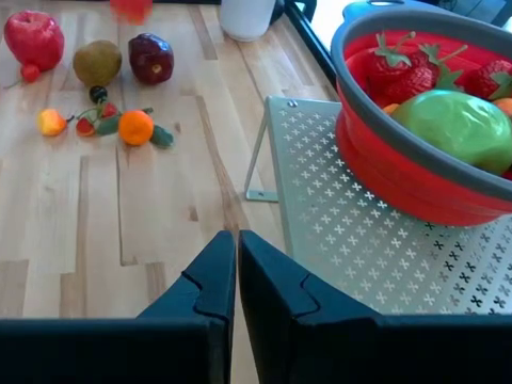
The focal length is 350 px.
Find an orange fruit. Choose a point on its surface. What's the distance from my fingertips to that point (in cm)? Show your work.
Where the fingertips would meet: at (242, 251), depth ≈ 10.9 cm
Orange fruit: at (134, 126), depth ≈ 42.5 cm
Ahead = object depth − fingertip depth = 42.5 − 10.9 = 31.6 cm
Right of the fingertips ≈ -10.1 cm
Down from the fingertips ≈ -9.9 cm
Distance = √(ahead² + right² + down²) = √(31.6² + (-10.1)² + (-9.9)²) = 34.6 cm
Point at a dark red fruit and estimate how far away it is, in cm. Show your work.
Position in the image: (152, 57)
Edges: (150, 34), (150, 83)
Size in pixels = 83 − 34 = 49 px
Real size ≈ 6.8 cm
Distance = focal length × real size ÷ size in pixels = 350 × 6.8 ÷ 49 = 48.6 cm
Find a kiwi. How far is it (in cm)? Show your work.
Position in the image: (97, 60)
Edges: (73, 64), (121, 64)
Size in pixels = 121 − 73 = 48 px
Real size ≈ 6.5 cm
Distance = focal length × real size ÷ size in pixels = 350 × 6.5 ÷ 48 = 47.4 cm
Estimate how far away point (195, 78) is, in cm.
55.0
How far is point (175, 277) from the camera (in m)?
0.346
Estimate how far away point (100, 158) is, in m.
0.427
